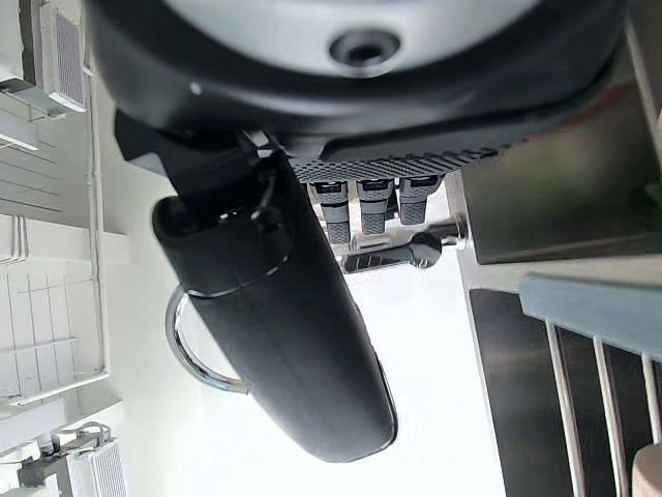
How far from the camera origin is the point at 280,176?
0.061 m

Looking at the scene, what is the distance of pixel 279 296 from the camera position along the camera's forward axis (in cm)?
6.6

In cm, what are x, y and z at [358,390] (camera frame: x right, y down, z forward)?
(0.7, 3.5, 8.3)

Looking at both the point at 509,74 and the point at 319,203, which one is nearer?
the point at 509,74

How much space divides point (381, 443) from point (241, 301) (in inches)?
2.51

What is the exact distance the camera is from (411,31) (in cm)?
4.2

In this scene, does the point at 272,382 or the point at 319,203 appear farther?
the point at 319,203

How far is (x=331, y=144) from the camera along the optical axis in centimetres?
6.1

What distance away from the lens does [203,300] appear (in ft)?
0.218

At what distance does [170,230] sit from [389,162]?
0.174 feet

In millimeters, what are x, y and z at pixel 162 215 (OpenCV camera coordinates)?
(-33, -9, 61)

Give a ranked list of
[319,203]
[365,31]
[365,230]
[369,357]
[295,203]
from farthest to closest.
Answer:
[365,230]
[319,203]
[369,357]
[295,203]
[365,31]

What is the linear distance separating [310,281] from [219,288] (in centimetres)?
1.9

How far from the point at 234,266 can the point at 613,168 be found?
23.8 centimetres

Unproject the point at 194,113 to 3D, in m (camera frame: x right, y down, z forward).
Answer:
(-0.022, -0.024, 0.051)

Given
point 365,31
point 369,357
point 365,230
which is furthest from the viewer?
point 365,230

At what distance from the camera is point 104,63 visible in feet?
0.150

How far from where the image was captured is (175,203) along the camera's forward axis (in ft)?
0.201

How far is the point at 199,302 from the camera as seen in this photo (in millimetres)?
67

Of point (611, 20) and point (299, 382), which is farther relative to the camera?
point (299, 382)

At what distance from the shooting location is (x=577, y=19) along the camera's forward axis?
0.135ft
